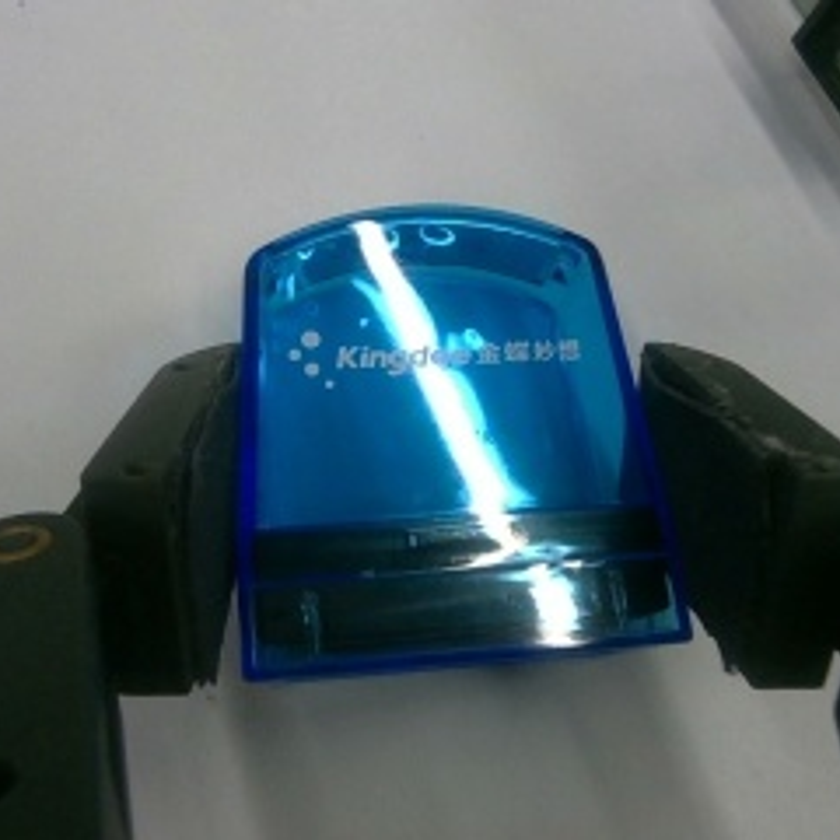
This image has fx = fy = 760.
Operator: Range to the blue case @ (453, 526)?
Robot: Roughly 8.2 cm from the viewpoint.
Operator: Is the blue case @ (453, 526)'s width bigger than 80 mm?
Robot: nope
